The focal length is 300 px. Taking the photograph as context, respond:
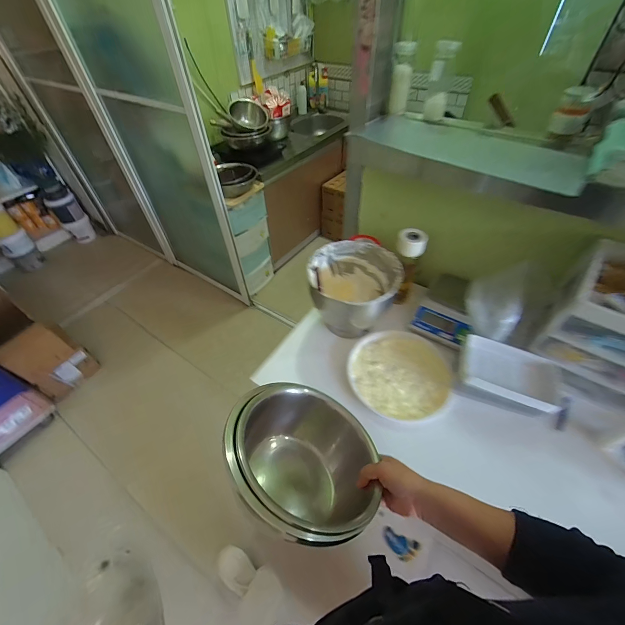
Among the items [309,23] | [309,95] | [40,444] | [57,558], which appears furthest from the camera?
[309,95]

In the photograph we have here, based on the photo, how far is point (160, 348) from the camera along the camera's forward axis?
1.946 metres

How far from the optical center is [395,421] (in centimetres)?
73.2

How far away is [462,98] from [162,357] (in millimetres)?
2426

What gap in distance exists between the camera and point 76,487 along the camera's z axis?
1433mm

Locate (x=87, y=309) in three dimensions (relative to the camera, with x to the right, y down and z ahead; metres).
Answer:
(-1.505, -0.021, 2.000)

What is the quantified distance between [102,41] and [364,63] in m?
1.415

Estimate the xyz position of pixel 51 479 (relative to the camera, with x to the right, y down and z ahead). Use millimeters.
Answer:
(-1276, 814, 1454)

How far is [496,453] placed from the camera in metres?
0.729

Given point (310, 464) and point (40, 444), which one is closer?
point (310, 464)

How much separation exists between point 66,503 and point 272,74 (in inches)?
107.04

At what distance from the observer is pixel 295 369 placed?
2.840 ft

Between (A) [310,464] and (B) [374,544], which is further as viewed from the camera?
(B) [374,544]

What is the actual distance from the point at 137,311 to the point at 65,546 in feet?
4.985

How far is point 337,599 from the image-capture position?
1171 mm

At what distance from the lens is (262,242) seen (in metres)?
1.980

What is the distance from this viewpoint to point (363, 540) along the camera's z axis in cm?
123.1

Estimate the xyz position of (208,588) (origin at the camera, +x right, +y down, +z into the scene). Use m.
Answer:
(-0.398, 1.056, 1.139)

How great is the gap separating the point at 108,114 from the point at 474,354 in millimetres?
2122

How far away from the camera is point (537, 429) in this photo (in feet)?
2.412

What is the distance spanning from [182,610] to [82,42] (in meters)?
2.463

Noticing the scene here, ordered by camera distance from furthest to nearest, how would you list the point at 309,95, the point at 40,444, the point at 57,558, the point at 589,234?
the point at 309,95
the point at 40,444
the point at 57,558
the point at 589,234

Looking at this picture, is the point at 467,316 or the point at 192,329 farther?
the point at 192,329
